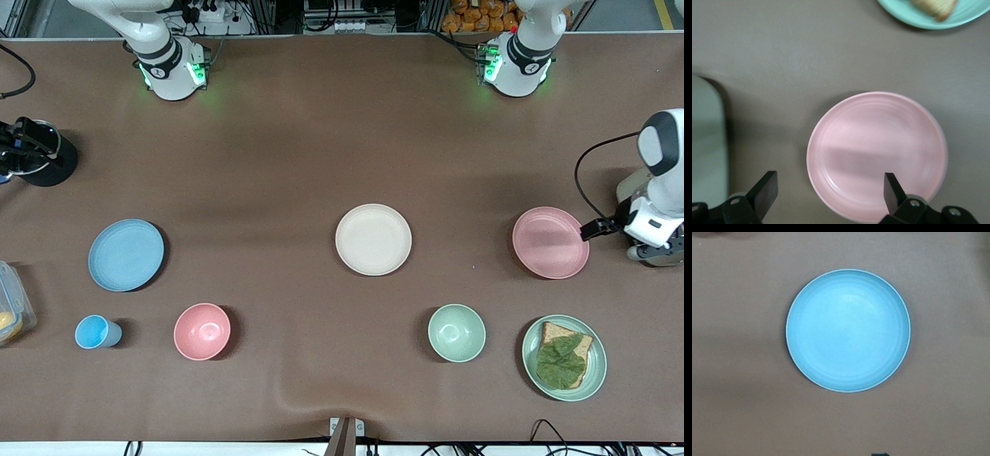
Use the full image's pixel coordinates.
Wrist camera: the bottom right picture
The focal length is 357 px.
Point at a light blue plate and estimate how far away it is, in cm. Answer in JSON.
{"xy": [849, 331], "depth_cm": 59.2}
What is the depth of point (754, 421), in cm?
61.8
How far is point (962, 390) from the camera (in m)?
0.594
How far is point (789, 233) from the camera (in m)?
0.585
